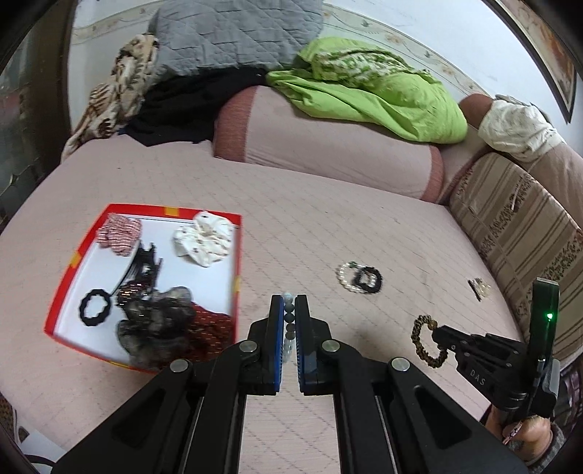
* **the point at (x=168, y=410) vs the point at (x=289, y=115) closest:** point at (x=168, y=410)
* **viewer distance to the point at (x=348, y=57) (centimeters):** 46.6
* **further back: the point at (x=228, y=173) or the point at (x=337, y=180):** point at (x=337, y=180)
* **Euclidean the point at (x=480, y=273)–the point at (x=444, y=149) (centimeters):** 52.0
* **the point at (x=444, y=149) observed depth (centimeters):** 68.9
